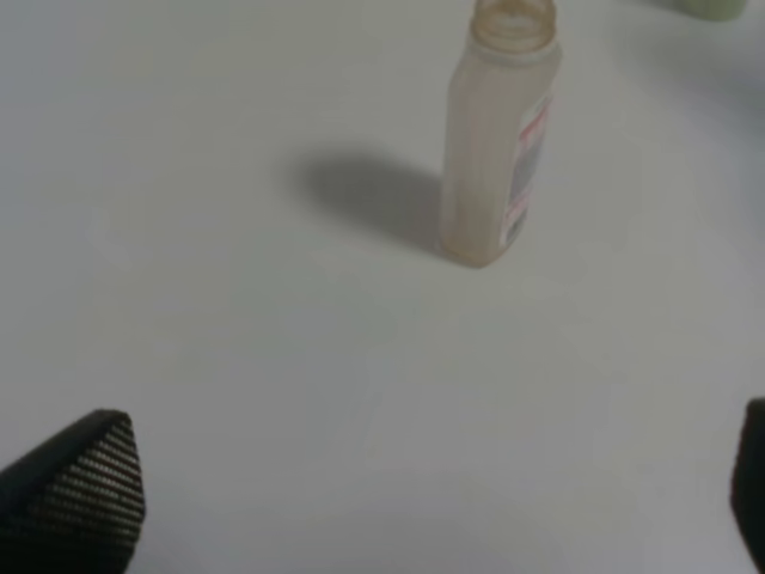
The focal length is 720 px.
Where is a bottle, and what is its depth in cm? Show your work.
Location: (496, 144)
Edges: (447, 119), (542, 140)
Apparent span = √((542 - 447)² + (140 - 119)²) = 97 px
Physical span ≈ 4.7 cm
Distance from the camera = focal length × physical span / apparent span = 720 × 4.7 / 97 = 34.9 cm
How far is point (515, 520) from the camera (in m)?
0.304
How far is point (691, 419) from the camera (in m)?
0.334
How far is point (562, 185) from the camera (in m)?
0.431
